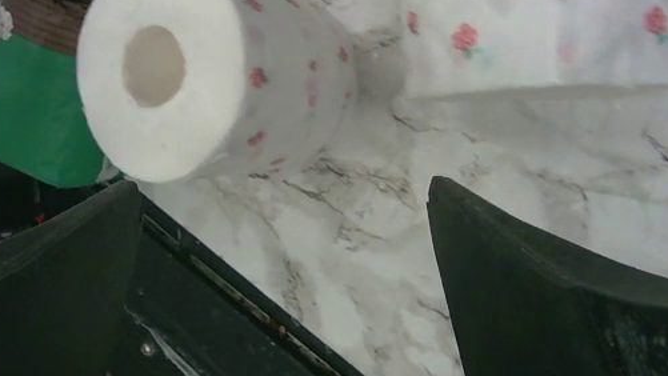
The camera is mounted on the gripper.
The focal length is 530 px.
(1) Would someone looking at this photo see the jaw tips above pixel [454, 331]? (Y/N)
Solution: Y.
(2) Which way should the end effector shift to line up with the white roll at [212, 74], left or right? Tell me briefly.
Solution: Confirmed: left.
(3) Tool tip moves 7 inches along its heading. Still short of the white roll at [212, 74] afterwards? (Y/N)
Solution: N.
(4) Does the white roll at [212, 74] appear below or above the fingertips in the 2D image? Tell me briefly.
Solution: In the 2D image, the white roll at [212, 74] is above the fingertips.
